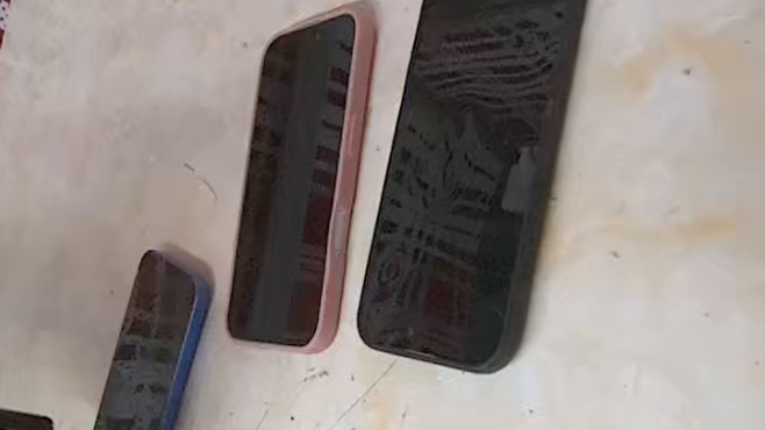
Q: Turn the picture a full 360 degrees. Is the pink-rimmed phone at [307, 131] now to the left or right of the blue-edged dark-screened phone at [167, 301]?
A: Right
Q: From the camera's angle, does the pink-rimmed phone at [307, 131] head right if it's pushed away from the blue-edged dark-screened phone at [167, 301]?
A: Yes
